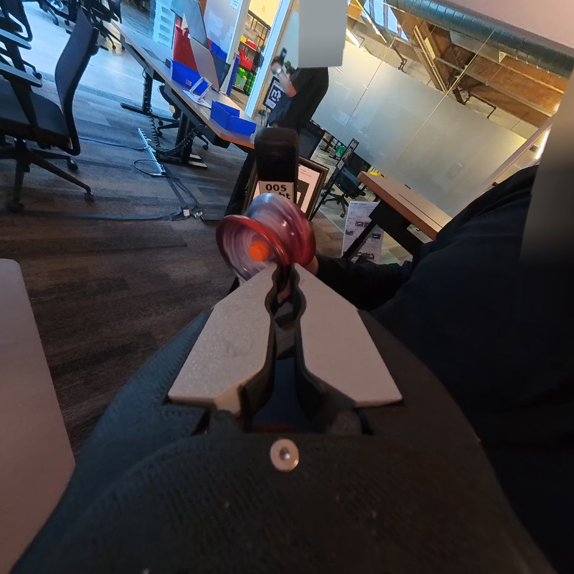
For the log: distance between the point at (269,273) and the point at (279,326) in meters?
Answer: 1.68 m
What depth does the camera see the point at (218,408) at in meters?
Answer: 0.06 m
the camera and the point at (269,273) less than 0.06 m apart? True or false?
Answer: false
